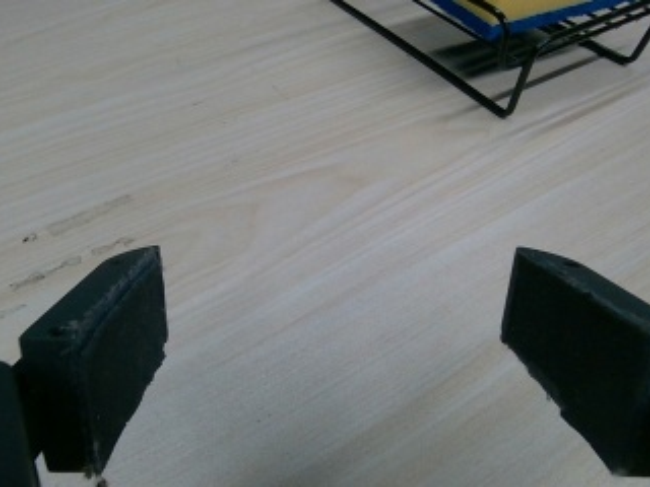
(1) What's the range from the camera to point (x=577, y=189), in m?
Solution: 0.219 m
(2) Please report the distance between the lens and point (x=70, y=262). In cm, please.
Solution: 18.7 cm
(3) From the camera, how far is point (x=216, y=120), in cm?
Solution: 24.9 cm
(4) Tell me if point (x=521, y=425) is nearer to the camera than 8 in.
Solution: Yes
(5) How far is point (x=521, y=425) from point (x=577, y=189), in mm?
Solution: 124 mm
